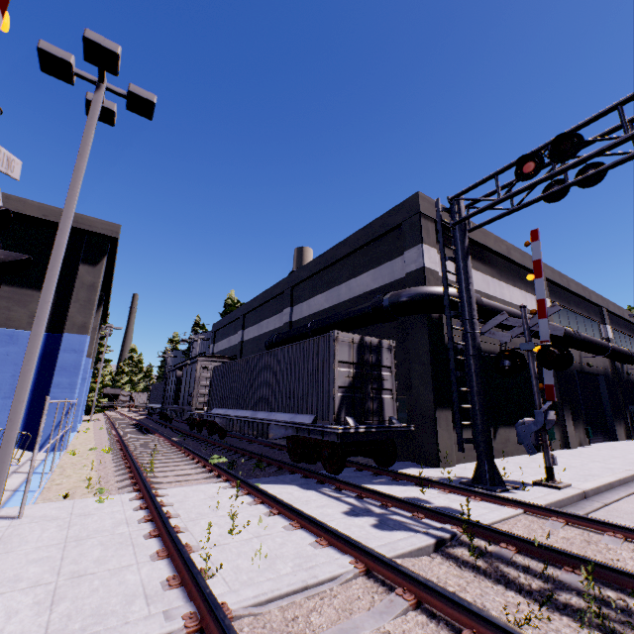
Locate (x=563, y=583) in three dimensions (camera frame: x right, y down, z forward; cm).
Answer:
(310, 336, 399)

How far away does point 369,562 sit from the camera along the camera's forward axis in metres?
4.14

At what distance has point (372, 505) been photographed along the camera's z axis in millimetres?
6668

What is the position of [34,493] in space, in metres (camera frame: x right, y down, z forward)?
(-6.59, 4.12, 7.38)

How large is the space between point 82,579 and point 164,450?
36.5ft

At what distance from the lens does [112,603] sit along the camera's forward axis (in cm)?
328

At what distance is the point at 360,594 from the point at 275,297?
71.4 feet

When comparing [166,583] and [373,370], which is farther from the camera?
[373,370]

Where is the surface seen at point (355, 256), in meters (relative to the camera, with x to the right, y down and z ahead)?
(2.05, -3.27, 17.00)

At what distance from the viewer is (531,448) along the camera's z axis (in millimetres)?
8898

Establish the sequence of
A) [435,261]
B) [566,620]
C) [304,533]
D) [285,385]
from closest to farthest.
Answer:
1. [566,620]
2. [304,533]
3. [285,385]
4. [435,261]

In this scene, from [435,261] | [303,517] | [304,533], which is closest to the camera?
[304,533]

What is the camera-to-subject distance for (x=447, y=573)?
4.27m

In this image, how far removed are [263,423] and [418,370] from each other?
20.5 feet

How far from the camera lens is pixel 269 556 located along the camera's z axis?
4.37 meters

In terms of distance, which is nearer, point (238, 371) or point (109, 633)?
point (109, 633)

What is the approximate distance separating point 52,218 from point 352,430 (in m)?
16.3

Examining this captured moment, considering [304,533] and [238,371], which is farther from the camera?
[238,371]

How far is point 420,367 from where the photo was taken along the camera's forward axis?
39.6 ft

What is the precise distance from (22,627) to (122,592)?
820 mm

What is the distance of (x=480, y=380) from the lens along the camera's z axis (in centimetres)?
903

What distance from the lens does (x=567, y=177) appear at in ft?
27.8

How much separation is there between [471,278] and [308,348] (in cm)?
556
